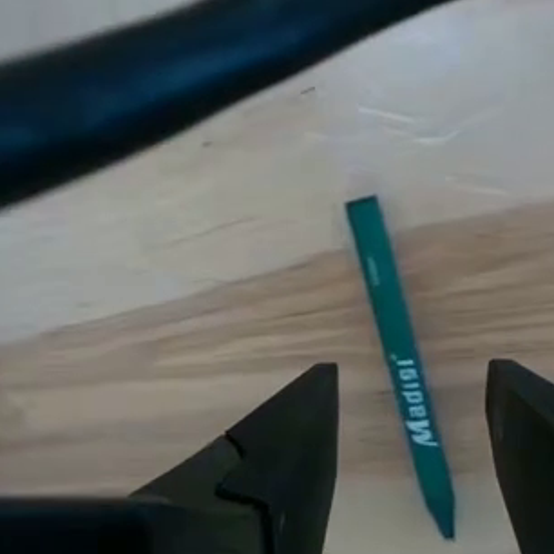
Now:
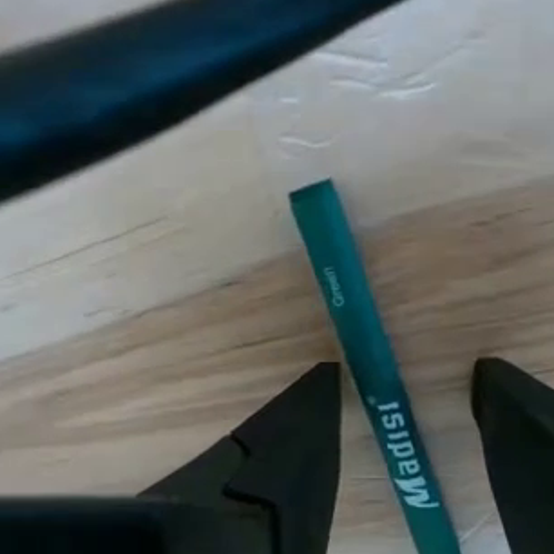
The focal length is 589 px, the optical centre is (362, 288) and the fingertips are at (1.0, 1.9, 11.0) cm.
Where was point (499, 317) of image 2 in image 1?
[493, 306]
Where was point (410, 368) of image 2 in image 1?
[423, 340]
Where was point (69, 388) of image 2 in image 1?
[176, 333]
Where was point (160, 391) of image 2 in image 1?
[241, 341]
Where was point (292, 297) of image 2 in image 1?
[344, 279]
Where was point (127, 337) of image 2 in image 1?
[223, 300]
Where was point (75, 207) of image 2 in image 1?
[194, 203]
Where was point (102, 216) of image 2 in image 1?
[213, 211]
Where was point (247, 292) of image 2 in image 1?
[312, 273]
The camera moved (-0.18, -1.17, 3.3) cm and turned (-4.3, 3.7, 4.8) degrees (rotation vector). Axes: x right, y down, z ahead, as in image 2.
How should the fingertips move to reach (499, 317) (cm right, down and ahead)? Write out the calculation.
Same point in image 1: (493, 306)
Lens distortion: small
With the camera's turn undone = (493, 306) rotated by (4.3, -3.7, -4.8) degrees = (453, 253)
Shift in y = 253 − 317 = -64 px
Pixels from centre = 253 − 288 = -35 px
Depth = (focal length × move down − pixels from centre × move ahead) / shift = (589 × (-1.17) − (-35) × 3.3) / (-64) = (-689.13 − (-115.5)) / (-64) = -573.63 / (-64) = 9.0 cm
Right of the camera = (x − centre x) × depth / focal length = (499 − 362) × 9.0 / 589 = 2.1 cm
Down from the camera = (y − centre y) × depth / focal length = (317 − 288) × 9.0 / 589 = 0.4 cm
Offset = (right, down, depth) − fingertips = (2.1, 0.4, 9.0) − (1.0, 1.9, 11.0) = (1.1, -1.5, -2.0) cm
Would closing now pinch that exact spot? no
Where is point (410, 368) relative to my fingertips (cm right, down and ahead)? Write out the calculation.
Same point in image 1: (423, 340)
Lens distortion: small
With the camera's turn undone = (423, 340) rotated by (4.3, -3.7, -4.8) degrees = (387, 292)
Shift in y = 292 − 368 = -76 px
Pixels from centre = 292 − 288 = 4 px
Depth = (focal length × move down − pixels from centre × move ahead) / shift = (589 × (-1.17) − 4 × 3.3) / (-76) = (-689.13 − 13.2) / (-76) = -702.33 / (-76) = 9.2 cm
Right of the camera = (x − centre x) × depth / focal length = (410 − 362) × 9.2 / 589 = 0.7 cm
Down from the camera = (y − centre y) × depth / focal length = (368 − 288) × 9.2 / 589 = 1.2 cm
Offset = (right, down, depth) − fingertips = (0.7, 1.2, 9.2) − (1.0, 1.9, 11.0) = (-0.3, -0.7, -1.8) cm
Would closing now pinch that exact spot? maybe
